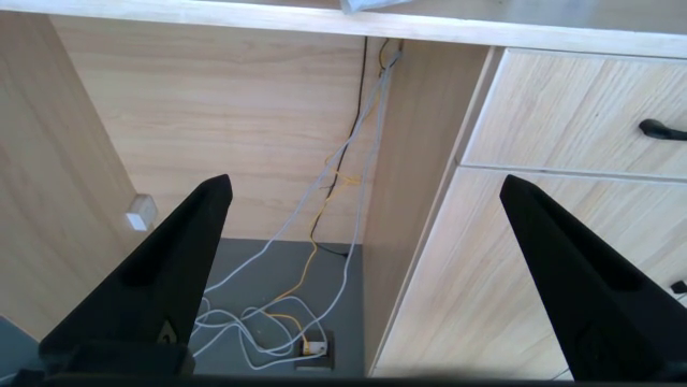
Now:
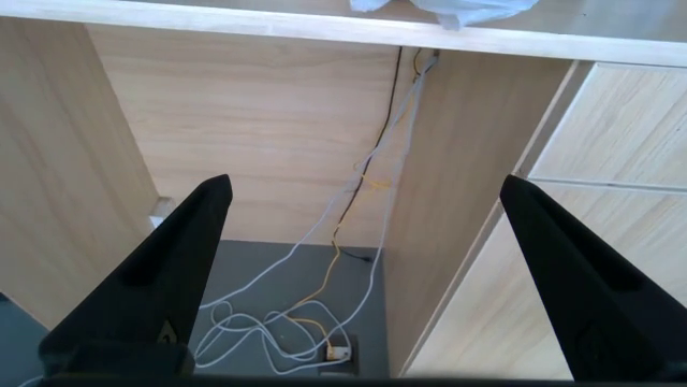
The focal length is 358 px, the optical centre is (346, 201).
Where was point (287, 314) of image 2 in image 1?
[264, 310]
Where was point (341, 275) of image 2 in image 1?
[320, 271]
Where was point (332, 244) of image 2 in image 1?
[309, 240]
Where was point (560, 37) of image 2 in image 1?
[467, 22]
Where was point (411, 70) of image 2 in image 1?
[377, 65]
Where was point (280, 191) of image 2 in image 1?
[257, 188]
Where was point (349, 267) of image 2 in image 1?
[326, 262]
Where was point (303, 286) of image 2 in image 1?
[281, 282]
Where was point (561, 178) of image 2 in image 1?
[494, 165]
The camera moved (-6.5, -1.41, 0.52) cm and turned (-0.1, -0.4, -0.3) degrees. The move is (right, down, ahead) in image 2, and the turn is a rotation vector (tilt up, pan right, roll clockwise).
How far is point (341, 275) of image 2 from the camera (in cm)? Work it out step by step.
In image 1: (320, 271)
Lens distortion: small
With the camera's turn undone = (320, 271) rotated by (0.1, 0.4, 0.3) degrees = (322, 270)
Shift in x = 322 − 341 = -19 px
Pixels from centre = 322 − 346 = -24 px
Depth = (focal length × move right − pixels from centre × move ahead) / shift = (358 × (-6.5) − (-24) × 0.52) / (-19) = (-2327 − (-12.48)) / (-19) = -2314.52 / (-19) = 121.8 cm
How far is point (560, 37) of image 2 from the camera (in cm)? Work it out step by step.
In image 1: (467, 22)
Lens distortion: small
With the camera's turn undone = (467, 22) rotated by (0.1, 0.4, 0.3) degrees = (471, 21)
Shift in x = 471 − 560 = -89 px
Pixels from centre = 471 − 346 = 125 px
Depth = (focal length × move right − pixels from centre × move ahead) / shift = (358 × (-6.5) − 125 × 0.52) / (-89) = (-2327 − 65) / (-89) = -2392 / (-89) = 26.9 cm
